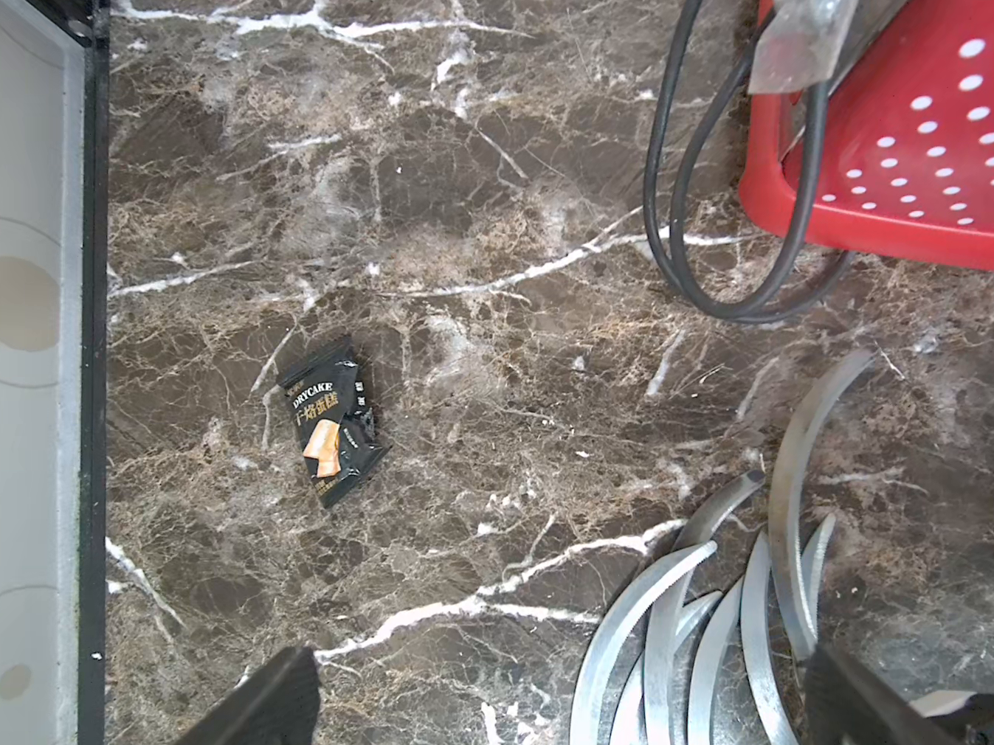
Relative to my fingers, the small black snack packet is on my left.
